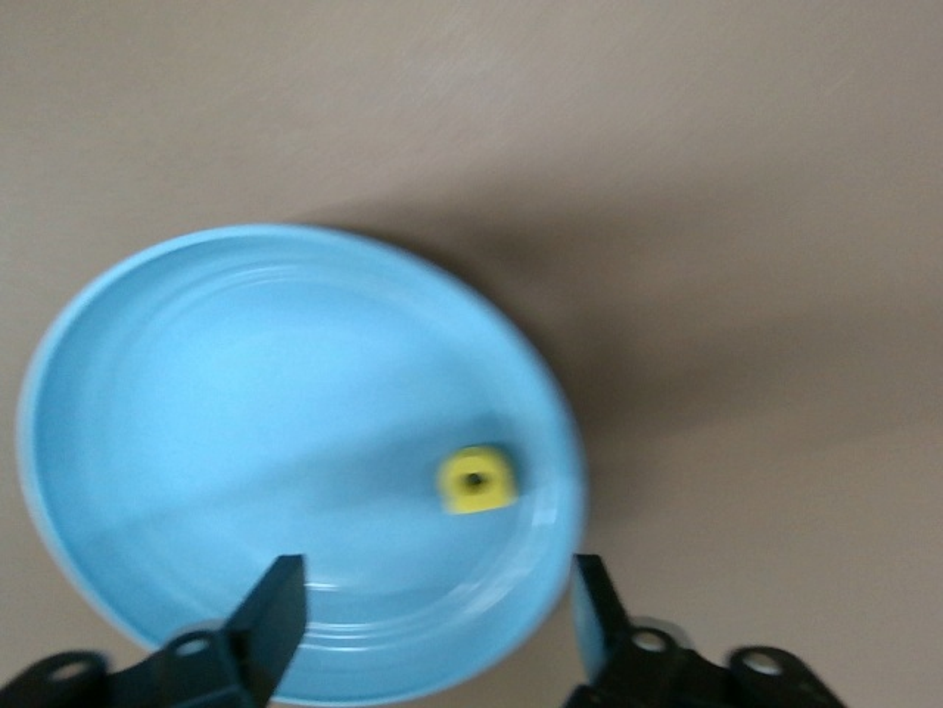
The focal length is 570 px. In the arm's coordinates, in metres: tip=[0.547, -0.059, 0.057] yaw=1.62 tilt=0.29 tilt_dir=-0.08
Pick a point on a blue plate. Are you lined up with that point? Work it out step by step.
Blue plate: at (176, 382)
Going straight down, the gripper lands at: (454, 470)
Gap right in the image ≈ -0.105 m
Gap up in the image ≈ 0.033 m
Image right, in the arm's axes = (cos(yaw), sin(yaw)) = (cos(1.62), sin(1.62)) = (-0.049, 0.999)
Image up, in the arm's axes = (-sin(yaw), cos(yaw)) = (-0.999, -0.049)
Move = gap right · image right + gap up · image up = -0.105 · (-0.049, 0.999) + 0.033 · (-0.999, -0.049) = (-0.028, -0.107) m
Goal = tip + move = (0.547, -0.059) + (-0.028, -0.107) = (0.519, -0.166) m
Length of the move = √((-0.028)² + (-0.107)²) = 0.111 m
Lined up (within 0.02 m)? 0.111 ≥ 0.02, so no
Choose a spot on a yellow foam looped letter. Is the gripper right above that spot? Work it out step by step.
Yellow foam looped letter: at (478, 481)
Going straight down, the gripper lands at: (454, 470)
Gap right in the image ≈ 0.009 m
Gap up in the image ≈ -0.006 m
Image right, in the arm's axes = (cos(yaw), sin(yaw)) = (cos(1.62), sin(1.62)) = (-0.049, 0.999)
Image up, in the arm's axes = (-sin(yaw), cos(yaw)) = (-0.999, -0.049)
Move = gap right · image right + gap up · image up = 0.009 · (-0.049, 0.999) + (-0.006) · (-0.999, -0.049) = (0.006, 0.009) m
Goal = tip + move = (0.547, -0.059) + (0.006, 0.009) = (0.553, -0.050) m
Length of the move = √(0.006² + 0.009²) = 0.011 m
Lined up (within 0.02 m)? 0.011 < 0.02, so yes
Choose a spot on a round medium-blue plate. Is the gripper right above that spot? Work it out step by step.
Round medium-blue plate: at (176, 413)
Going straight down, the gripper lands at: (454, 470)
Gap right in the image ≈ -0.108 m
Gap up in the image ≈ 0.020 m
Image right, in the arm's axes = (cos(yaw), sin(yaw)) = (cos(1.62), sin(1.62)) = (-0.049, 0.999)
Image up, in the arm's axes = (-sin(yaw), cos(yaw)) = (-0.999, -0.049)
Move = gap right · image right + gap up · image up = -0.108 · (-0.049, 0.999) + 0.020 · (-0.999, -0.049) = (-0.015, -0.109) m
Goal = tip + move = (0.547, -0.059) + (-0.015, -0.109) = (0.532, -0.168) m
Length of the move = √((-0.015)² + (-0.109)²) = 0.110 m
Lined up (within 0.02 m)? 0.110 ≥ 0.02, so no
